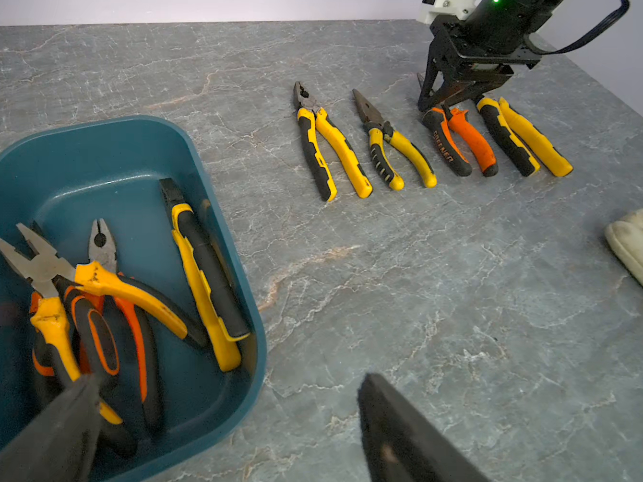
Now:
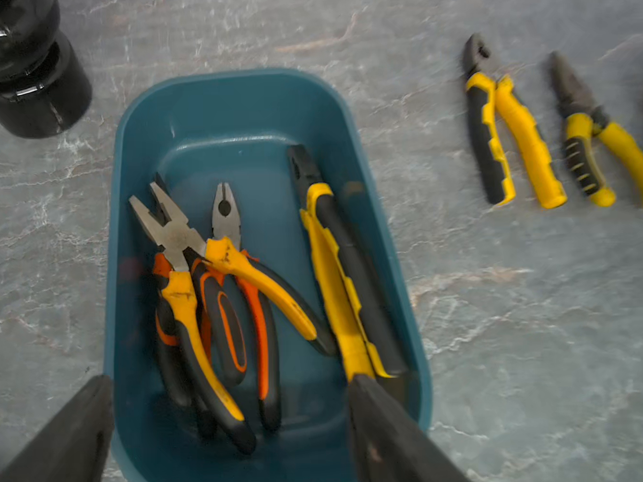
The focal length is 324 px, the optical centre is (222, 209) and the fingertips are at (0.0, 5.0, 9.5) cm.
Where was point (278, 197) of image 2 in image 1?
[155, 225]
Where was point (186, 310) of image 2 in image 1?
[55, 331]
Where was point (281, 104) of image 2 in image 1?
[143, 145]
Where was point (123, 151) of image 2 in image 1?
out of view
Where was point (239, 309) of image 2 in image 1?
[114, 324]
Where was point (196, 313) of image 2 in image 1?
[69, 335]
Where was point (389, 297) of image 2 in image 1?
[231, 277]
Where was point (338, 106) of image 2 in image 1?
[182, 139]
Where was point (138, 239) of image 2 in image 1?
[11, 281]
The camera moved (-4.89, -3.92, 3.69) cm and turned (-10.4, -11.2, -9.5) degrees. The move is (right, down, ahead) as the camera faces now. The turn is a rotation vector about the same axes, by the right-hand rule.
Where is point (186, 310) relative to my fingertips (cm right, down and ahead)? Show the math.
Match in image 1: (55, 331)
Lens distortion: small
With the camera's turn undone = (55, 331) rotated by (10.4, 11.2, 9.5) degrees = (123, 240)
Disparity in y = 240 - 310 = -70 px
Pixels from centre = 240 - 209 = 31 px
Depth = (focal length * move down - pixels from centre * move ahead) / disparity = (324 * (-3.92) - 31 * 3.69) / (-70) = (-1270.08 - 114.39) / (-70) = -1384.47 / (-70) = 19.8 cm
Right of the camera: about -2.2 cm
Down from the camera: about 5.7 cm
Offset = (right, down, depth) - fingertips = (-2.2, 5.7, 19.8) - (0.0, 5.0, 9.5) = (-2.2, 0.7, 10.3) cm
Between the fingers? no
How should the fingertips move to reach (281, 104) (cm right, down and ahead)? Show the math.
Match in image 1: (143, 145)
Lens distortion: small
With the camera's turn undone = (143, 145) rotated by (10.4, 11.2, 9.5) degrees = (222, 76)
Disparity in x = 222 - 281 = -59 px
Pixels from centre = 222 - 222 = 0 px
Depth = (focal length * move right - pixels from centre * move ahead) / disparity = (324 * (-4.89) - 0 * 3.69) / (-59) = (-1584.36 - 0) / (-59) = -1584.36 / (-59) = 26.9 cm
Right of the camera: about 4.9 cm
Down from the camera: about -8.1 cm
Offset = (right, down, depth) - fingertips = (4.9, -8.1, 26.9) - (0.0, 5.0, 9.5) = (4.9, -13.1, 17.4) cm
Between the fingers? no
